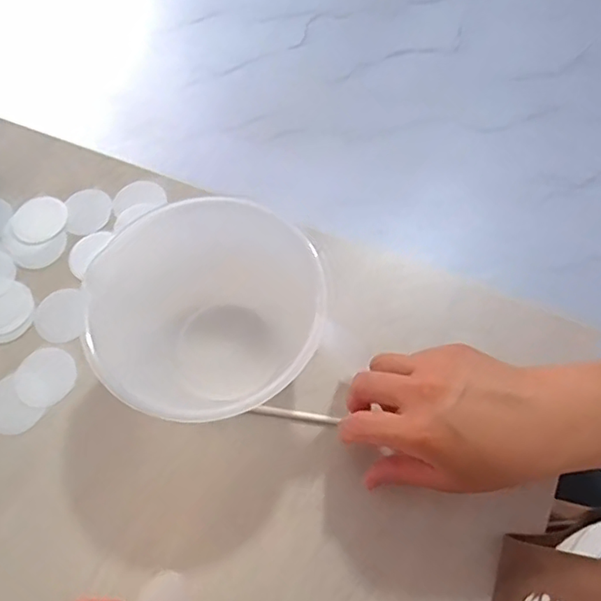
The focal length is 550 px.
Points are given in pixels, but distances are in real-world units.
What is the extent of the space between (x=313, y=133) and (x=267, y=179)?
0.594 feet

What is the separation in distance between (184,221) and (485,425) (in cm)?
24.4

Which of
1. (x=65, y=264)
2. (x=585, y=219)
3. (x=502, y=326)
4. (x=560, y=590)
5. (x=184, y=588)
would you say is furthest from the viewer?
(x=585, y=219)

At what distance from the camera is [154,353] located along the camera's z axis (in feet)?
1.244

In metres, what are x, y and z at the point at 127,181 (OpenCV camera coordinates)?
(-0.166, -0.114, 0.532)

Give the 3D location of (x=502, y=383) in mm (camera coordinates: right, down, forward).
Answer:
(120, 49, 329)

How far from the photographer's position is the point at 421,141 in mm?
1398

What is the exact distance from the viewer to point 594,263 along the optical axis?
1302mm

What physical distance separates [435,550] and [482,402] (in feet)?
0.403

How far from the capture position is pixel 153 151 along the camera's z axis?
1.571 meters

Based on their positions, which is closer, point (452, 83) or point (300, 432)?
point (300, 432)

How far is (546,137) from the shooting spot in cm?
136.5

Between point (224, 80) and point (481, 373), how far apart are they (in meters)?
1.424

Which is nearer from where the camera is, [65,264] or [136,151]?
[65,264]

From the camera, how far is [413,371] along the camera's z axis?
0.349m

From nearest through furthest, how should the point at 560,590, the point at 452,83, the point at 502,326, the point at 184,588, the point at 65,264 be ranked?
the point at 560,590 → the point at 184,588 → the point at 502,326 → the point at 65,264 → the point at 452,83

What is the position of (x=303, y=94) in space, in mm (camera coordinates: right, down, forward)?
(9, -568, 1530)

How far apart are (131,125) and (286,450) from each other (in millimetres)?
1365

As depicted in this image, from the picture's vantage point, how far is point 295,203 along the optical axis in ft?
5.104

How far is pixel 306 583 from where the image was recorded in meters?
0.376

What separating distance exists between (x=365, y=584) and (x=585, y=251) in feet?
4.037

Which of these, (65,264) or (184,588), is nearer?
(184,588)

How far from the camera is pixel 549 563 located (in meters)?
0.316
